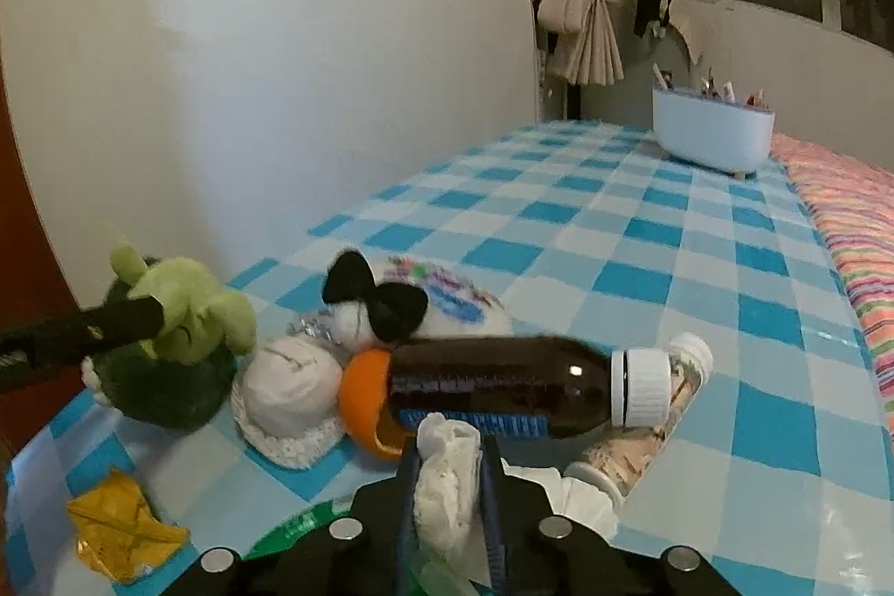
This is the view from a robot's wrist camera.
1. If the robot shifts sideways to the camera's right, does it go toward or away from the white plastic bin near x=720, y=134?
Toward
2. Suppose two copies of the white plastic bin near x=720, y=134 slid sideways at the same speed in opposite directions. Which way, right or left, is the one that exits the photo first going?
Right
